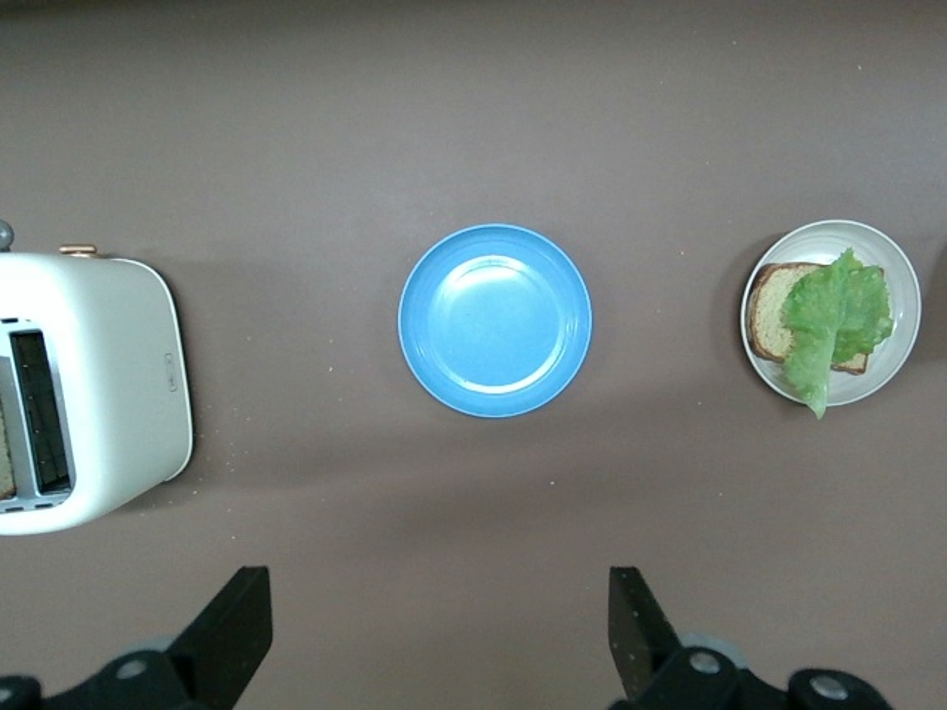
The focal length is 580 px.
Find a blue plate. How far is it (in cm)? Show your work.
Location: (494, 314)
Opposite edges: (400, 320), (591, 320)
Apparent span = 591 - 400 = 191 px
True span ≈ 19.7 cm
Depth = focal length * true span / apparent span = 580 * 19.7 / 191 = 59.8 cm
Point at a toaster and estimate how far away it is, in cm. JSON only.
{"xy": [96, 429], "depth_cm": 44.8}
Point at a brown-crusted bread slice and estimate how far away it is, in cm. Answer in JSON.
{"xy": [771, 339], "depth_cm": 60.6}
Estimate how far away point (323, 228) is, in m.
0.593
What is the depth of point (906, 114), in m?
0.610
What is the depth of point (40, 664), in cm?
62.8
